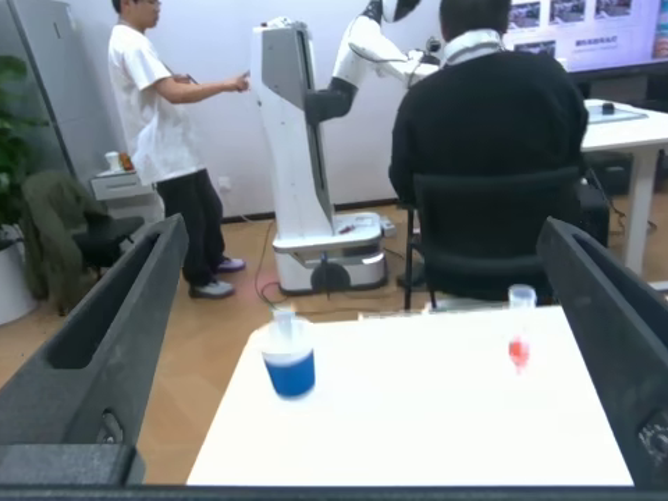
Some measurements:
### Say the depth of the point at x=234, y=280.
2.64 metres

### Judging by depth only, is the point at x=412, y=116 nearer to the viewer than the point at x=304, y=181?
Yes

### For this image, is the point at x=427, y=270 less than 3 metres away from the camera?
Yes

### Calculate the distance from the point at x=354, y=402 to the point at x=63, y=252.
2.24 metres

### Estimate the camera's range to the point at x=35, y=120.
2.55 metres

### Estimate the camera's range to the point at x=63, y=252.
2.30 metres

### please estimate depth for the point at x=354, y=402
0.59 metres

